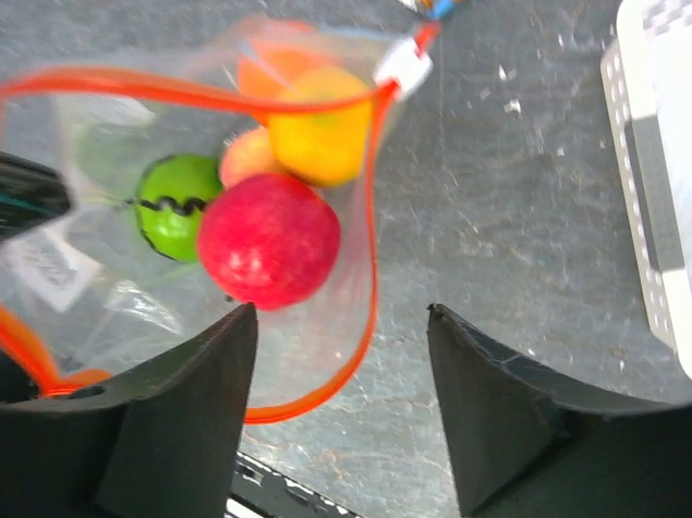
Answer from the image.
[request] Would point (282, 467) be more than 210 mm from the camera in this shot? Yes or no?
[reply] yes
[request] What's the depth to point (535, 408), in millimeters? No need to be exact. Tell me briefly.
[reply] About 65 mm.
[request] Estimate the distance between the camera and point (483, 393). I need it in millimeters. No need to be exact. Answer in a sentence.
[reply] It's 90 mm away.
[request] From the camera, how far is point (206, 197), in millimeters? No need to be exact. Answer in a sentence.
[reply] Its depth is about 298 mm.
